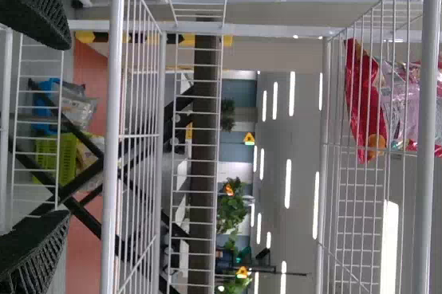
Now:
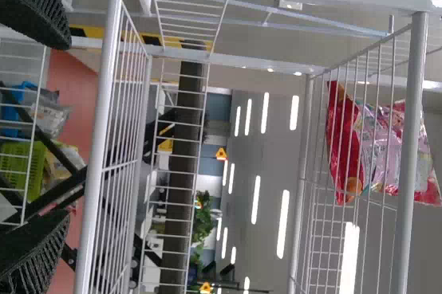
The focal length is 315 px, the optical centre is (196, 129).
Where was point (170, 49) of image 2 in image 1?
[182, 23]
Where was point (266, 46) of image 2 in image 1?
[287, 22]
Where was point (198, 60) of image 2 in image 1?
[211, 33]
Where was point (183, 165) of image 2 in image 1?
[203, 138]
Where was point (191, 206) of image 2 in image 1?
[215, 178]
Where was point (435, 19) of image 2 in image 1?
out of view
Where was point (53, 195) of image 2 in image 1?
[83, 178]
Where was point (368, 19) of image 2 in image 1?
out of view
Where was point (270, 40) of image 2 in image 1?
[290, 15]
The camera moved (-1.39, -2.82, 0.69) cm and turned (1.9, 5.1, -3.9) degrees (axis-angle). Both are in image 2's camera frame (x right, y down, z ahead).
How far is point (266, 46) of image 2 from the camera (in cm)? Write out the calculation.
Same point in image 1: (287, 22)
Lens distortion: small
With the camera's turn undone = (287, 22) rotated by (-1.9, -5.1, 3.9) degrees = (263, 41)
Disparity in y = 41 - 46 = -5 px, too small to triangulate
Depth by eye ≈ 152.2 cm
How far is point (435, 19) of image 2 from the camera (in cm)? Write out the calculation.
Same point in image 1: out of view, so can't triangulate
Depth by eye ≈ 28.0 cm
